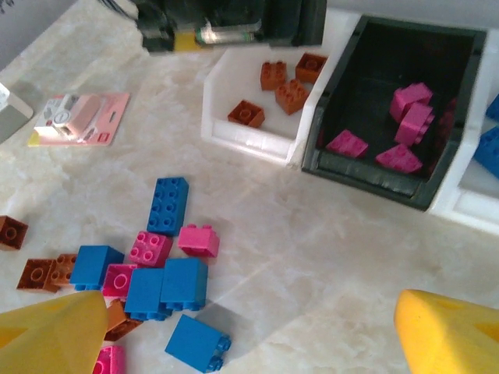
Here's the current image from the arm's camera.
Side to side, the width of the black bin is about 12.0 cm.
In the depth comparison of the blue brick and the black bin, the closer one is the blue brick.
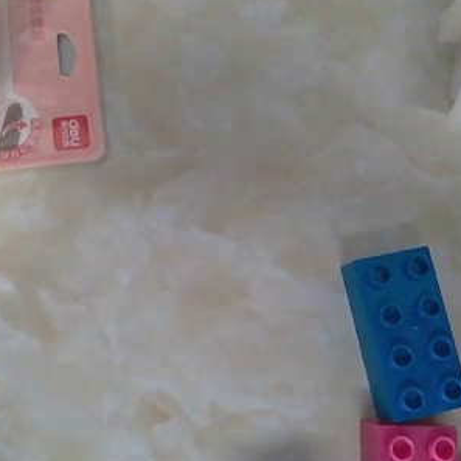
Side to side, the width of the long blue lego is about 3.5 cm.
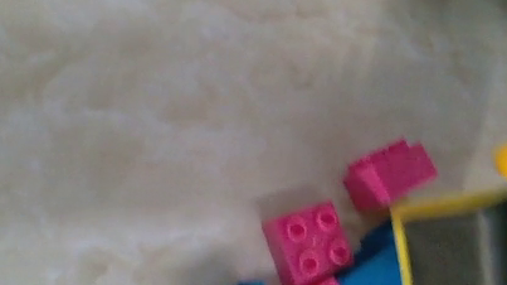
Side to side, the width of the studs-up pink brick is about 3.5 cm.
